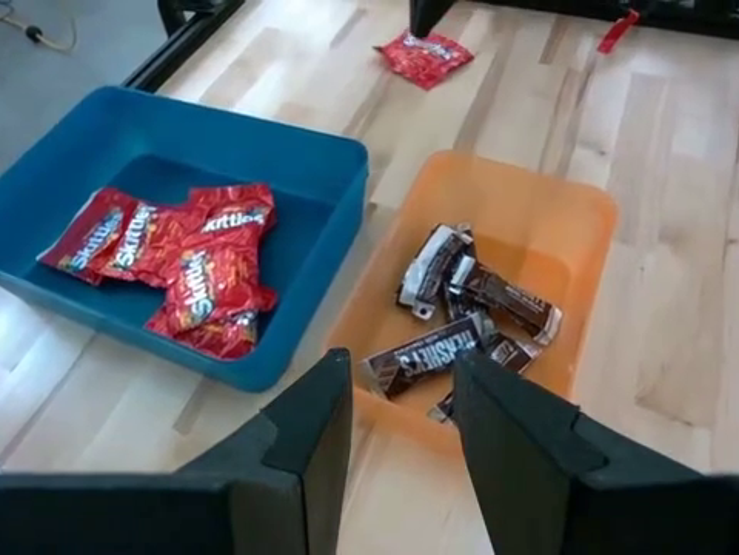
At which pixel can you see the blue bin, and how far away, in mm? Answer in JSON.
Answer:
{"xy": [45, 162], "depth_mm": 387}

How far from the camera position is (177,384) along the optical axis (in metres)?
0.331

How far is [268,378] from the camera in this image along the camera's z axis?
1.016ft

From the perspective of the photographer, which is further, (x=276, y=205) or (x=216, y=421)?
(x=276, y=205)

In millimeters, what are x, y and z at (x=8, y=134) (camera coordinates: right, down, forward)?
(-1418, -560, 1911)

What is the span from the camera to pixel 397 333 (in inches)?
13.41

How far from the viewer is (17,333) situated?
14.23 inches

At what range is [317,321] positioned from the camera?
35.3 centimetres

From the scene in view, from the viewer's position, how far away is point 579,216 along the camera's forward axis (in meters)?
0.337

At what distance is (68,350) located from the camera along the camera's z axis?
0.351m

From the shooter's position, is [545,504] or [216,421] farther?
[216,421]

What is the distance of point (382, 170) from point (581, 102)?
201mm

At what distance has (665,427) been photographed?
298 millimetres

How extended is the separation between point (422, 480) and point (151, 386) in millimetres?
188

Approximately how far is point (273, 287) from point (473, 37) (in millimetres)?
362

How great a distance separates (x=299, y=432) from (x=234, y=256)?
0.303 meters

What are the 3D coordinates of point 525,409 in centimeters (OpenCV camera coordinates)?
(2.4, 2.0, 7.6)

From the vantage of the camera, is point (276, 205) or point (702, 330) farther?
point (276, 205)
